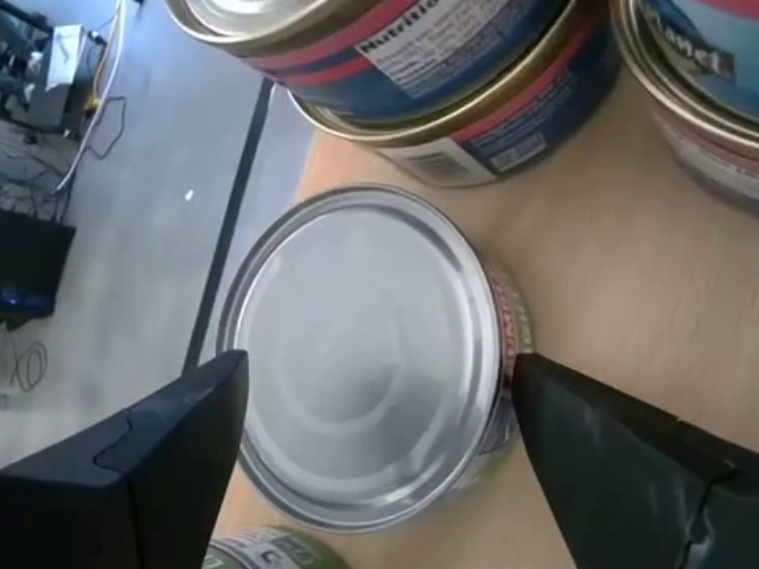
Question: In the gripper frame, what's the up/down move from the current aim to the red-label tins at pixel (441, 73)? (Unit: m)
Answer: up: 0.061

Question: How far ahead of your fingertips is the red-label tins at pixel (441, 73), counting only the way the gripper faces? (Unit: m)
Answer: 0.010

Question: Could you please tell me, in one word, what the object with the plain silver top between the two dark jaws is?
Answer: Can

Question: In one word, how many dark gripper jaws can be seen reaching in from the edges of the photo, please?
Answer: Two

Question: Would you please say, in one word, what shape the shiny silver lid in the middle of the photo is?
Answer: Round

